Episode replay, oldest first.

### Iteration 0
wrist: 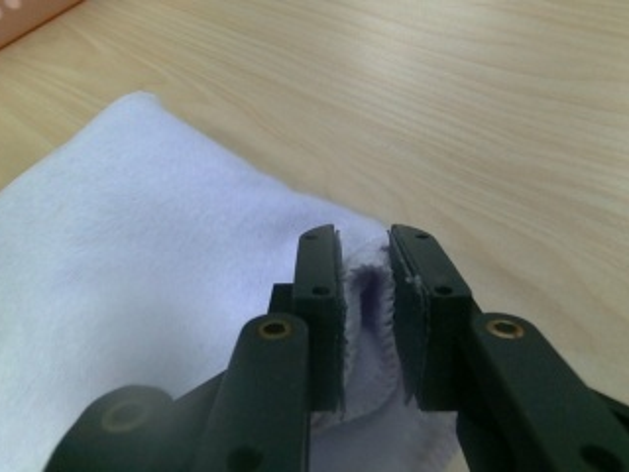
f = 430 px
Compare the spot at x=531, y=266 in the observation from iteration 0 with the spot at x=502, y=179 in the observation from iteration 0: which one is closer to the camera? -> the spot at x=531, y=266 in the observation from iteration 0
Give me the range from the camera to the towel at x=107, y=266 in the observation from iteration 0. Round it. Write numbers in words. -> seven inches

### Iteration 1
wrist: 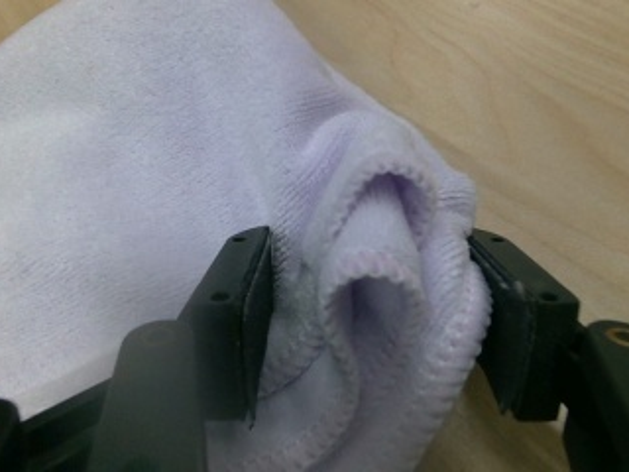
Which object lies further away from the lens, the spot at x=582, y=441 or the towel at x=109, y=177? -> the towel at x=109, y=177

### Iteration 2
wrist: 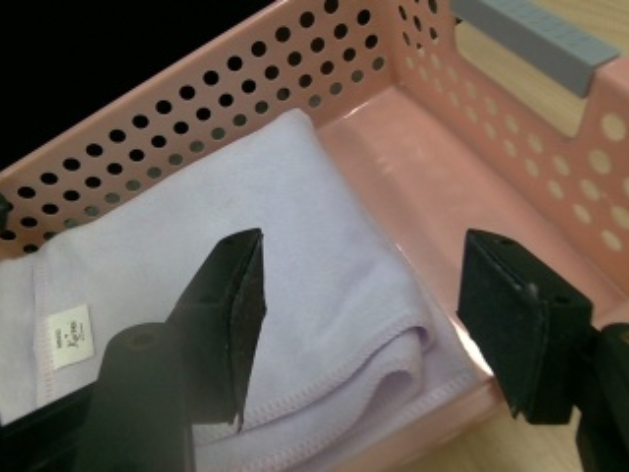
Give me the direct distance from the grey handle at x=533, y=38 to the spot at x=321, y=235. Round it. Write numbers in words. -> four inches
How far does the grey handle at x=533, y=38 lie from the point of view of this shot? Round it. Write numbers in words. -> six inches
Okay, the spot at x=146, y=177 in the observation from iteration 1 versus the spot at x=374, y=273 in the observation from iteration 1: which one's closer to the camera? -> the spot at x=374, y=273 in the observation from iteration 1
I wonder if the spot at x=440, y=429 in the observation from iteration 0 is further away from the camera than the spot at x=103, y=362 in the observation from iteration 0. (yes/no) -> no
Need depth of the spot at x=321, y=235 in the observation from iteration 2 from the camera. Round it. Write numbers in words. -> eight inches
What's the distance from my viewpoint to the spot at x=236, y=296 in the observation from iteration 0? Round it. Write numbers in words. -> six inches
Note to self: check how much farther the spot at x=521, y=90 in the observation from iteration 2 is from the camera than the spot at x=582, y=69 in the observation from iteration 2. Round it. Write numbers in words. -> four inches
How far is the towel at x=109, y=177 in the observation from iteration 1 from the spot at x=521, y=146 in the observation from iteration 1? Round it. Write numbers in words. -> five inches
